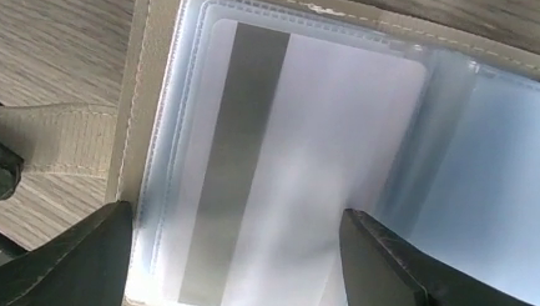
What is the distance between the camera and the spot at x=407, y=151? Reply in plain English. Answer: Seen from the camera, the spot at x=407, y=151 lies at a depth of 0.142 m.
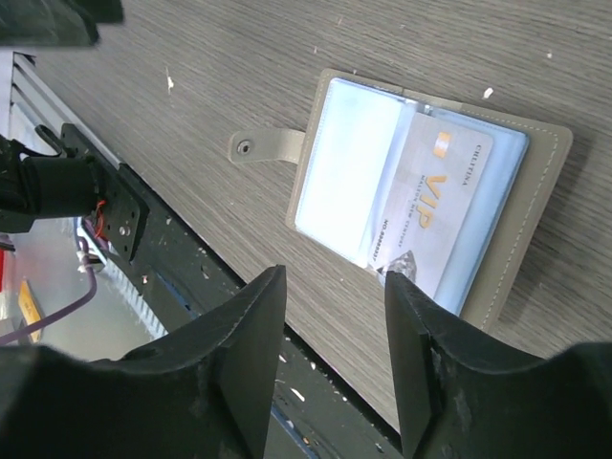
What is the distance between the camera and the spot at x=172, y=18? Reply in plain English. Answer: Seen from the camera, the spot at x=172, y=18 lies at a depth of 0.357 m.
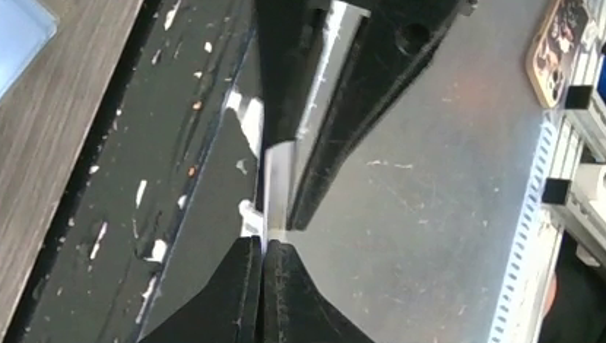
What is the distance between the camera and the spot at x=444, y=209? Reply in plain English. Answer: Seen from the camera, the spot at x=444, y=209 lies at a depth of 0.548 m.
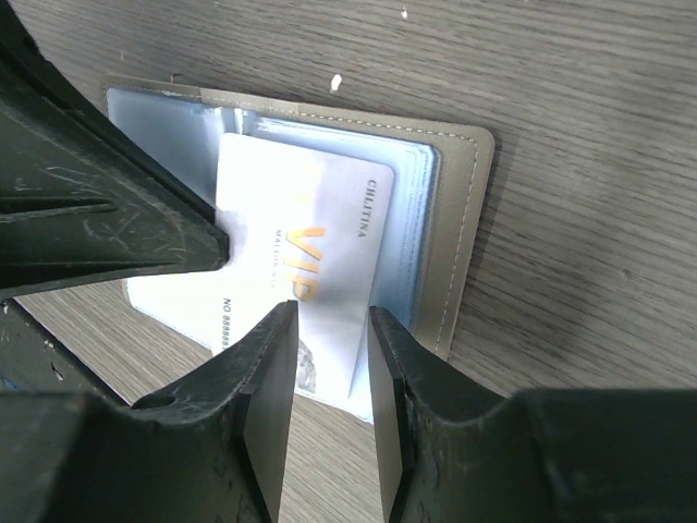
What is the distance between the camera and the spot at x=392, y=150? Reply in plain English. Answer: Seen from the camera, the spot at x=392, y=150 lies at a depth of 0.135 m.
